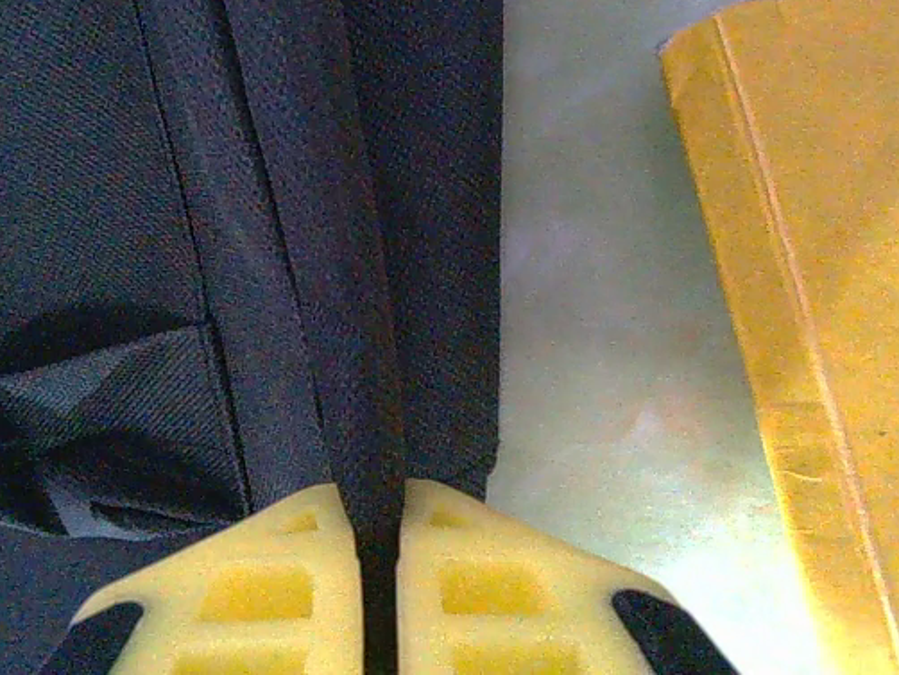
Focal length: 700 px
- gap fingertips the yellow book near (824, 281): 2.5 in
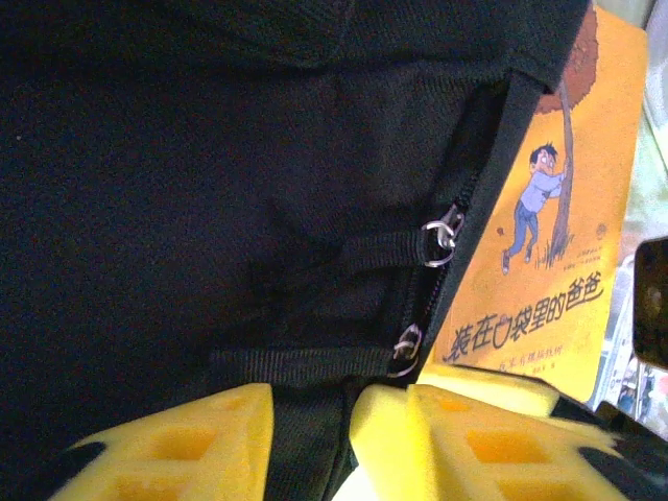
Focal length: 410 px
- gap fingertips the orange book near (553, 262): 6.4 in
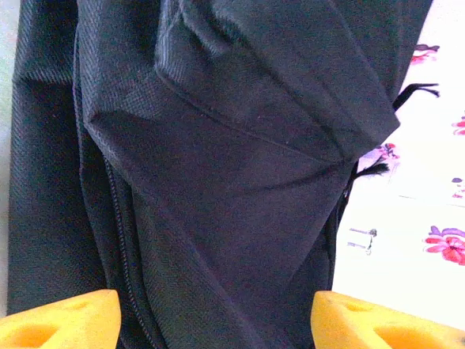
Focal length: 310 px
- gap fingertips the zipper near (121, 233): 1.7 in
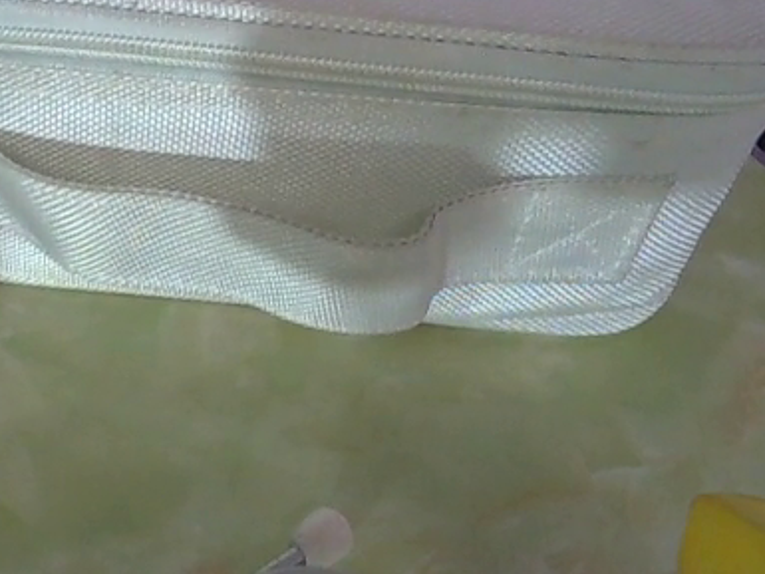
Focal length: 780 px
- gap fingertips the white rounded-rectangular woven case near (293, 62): 3.8 in
